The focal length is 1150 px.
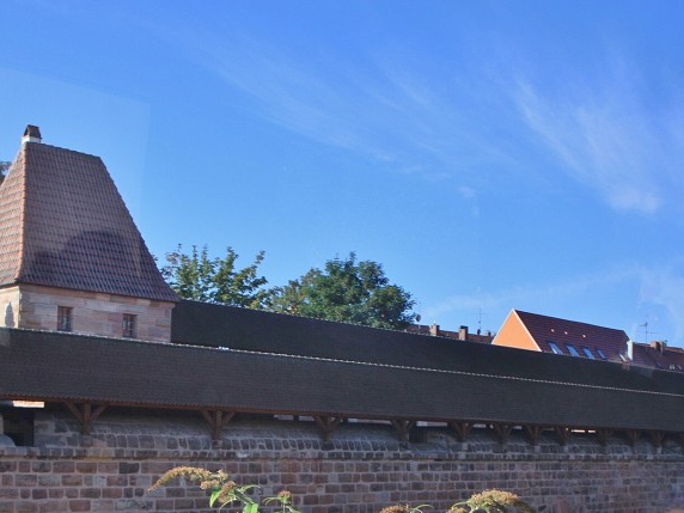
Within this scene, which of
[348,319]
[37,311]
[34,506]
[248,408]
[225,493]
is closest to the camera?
[225,493]

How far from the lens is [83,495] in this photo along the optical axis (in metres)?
13.9

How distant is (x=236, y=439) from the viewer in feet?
53.0

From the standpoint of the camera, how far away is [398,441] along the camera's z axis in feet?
61.8

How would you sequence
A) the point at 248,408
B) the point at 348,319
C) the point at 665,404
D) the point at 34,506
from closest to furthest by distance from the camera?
the point at 34,506 → the point at 248,408 → the point at 665,404 → the point at 348,319

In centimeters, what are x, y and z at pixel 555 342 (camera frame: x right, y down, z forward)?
(871, 353, 4827)

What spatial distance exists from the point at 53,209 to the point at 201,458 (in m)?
8.57

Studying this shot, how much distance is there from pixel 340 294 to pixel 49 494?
33580mm

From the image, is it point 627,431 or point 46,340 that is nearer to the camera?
point 46,340

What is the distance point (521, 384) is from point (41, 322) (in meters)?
9.05

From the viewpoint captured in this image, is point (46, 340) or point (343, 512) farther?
point (343, 512)

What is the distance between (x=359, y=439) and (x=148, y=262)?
23.4ft

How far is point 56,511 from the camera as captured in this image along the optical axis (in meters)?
13.7

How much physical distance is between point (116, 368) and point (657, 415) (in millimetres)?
14209

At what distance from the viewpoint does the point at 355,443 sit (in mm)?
17957

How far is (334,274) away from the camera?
155 feet

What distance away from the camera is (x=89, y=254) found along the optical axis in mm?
22060

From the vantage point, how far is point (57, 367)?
14.2 meters

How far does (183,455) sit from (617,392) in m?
12.2

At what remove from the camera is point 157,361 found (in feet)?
50.7

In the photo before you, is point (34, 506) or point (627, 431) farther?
point (627, 431)

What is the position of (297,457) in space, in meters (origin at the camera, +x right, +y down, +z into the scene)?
(-0.66, 2.93, 16.84)

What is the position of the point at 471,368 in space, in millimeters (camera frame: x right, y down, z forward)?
(3282, 2861, 29764)
